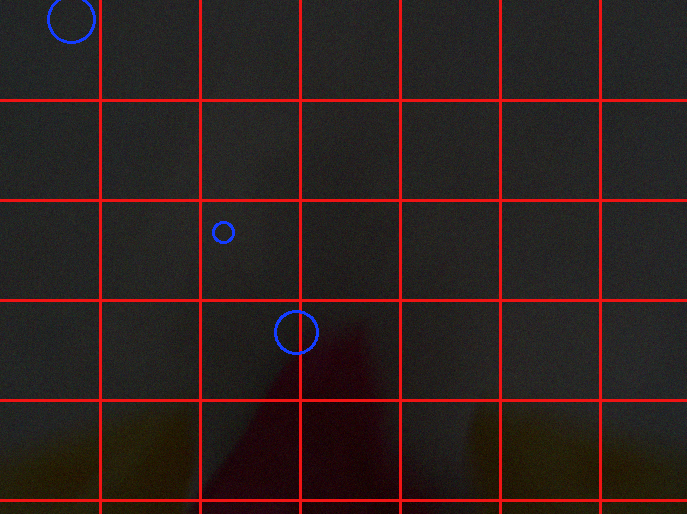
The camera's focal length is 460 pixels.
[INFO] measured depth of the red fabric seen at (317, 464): 116 millimeters
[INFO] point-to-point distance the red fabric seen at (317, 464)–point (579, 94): 112 millimeters
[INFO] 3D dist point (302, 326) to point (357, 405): 24 millimeters
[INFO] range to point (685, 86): 114 millimeters
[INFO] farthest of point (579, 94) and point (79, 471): point (579, 94)
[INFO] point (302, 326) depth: 117 millimeters
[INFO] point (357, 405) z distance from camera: 114 millimeters
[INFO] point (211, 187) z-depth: 110 millimeters
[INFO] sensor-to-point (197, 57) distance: 105 millimeters
